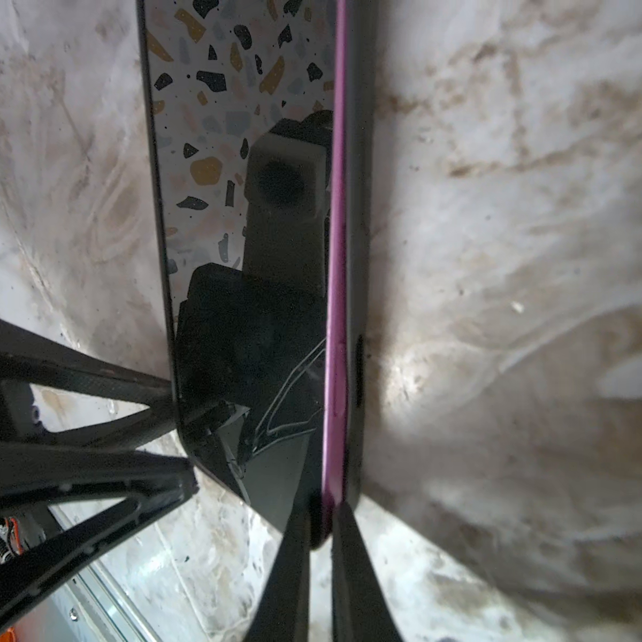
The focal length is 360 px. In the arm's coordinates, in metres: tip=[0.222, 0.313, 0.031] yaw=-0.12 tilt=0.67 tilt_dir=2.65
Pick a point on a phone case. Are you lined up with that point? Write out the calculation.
Phone case: pixel (357, 266)
Where the gripper would land, going straight down: (348, 492)
Offset right in the image ≈ 0.004 m
Offset up in the image ≈ 0.062 m
Image right, in the arm's axes = (cos(yaw), sin(yaw)) = (cos(-0.12), sin(-0.12)) = (0.993, -0.120)
Image up, in the arm's axes = (-sin(yaw), cos(yaw)) = (0.120, 0.993)
Move = offset right · image right + offset up · image up = 0.004 · (0.993, -0.120) + 0.062 · (0.120, 0.993) = (0.011, 0.061) m
Goal = tip + move = (0.222, 0.313) + (0.011, 0.061) = (0.233, 0.374) m
Length of the move = √(0.011² + 0.061²) = 0.062 m
Lined up (within 0.02 m)? 0.062 ≥ 0.02, so no
